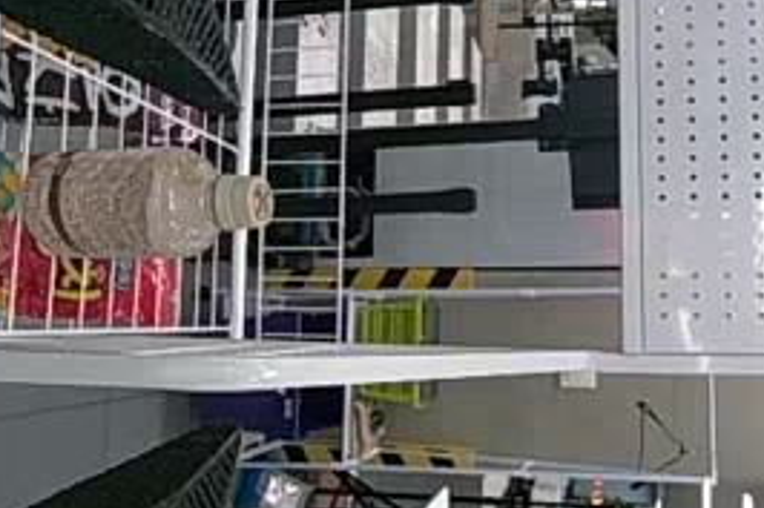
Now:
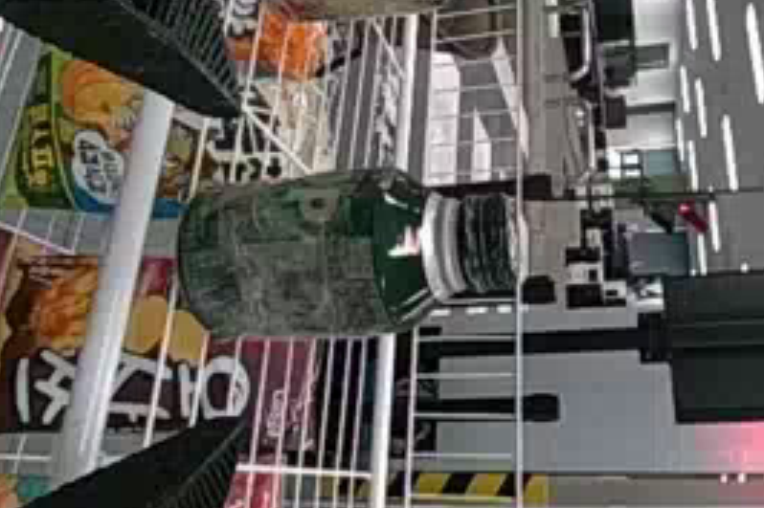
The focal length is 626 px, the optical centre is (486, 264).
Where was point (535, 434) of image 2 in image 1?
[459, 228]
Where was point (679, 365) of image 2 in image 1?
[577, 154]
